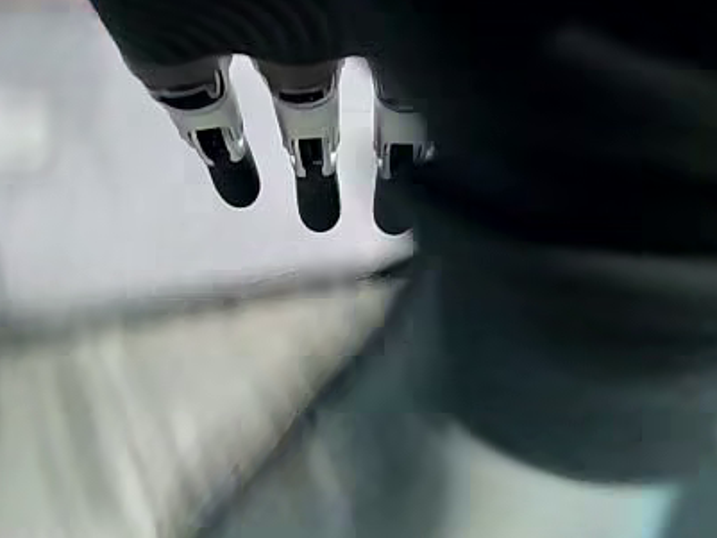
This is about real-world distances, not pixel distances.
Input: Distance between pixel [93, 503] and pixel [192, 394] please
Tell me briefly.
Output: Approximately 6.8 in.
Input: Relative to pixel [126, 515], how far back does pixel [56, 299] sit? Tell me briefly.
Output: Close to 9.3 in.
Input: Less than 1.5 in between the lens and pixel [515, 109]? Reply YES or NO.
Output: NO
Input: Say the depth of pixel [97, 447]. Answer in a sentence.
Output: Its depth is about 23.6 in.
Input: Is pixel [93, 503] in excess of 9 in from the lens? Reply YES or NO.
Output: YES
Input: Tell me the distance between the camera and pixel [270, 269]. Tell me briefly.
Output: About 36.5 in.
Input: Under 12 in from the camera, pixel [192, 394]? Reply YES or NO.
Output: NO
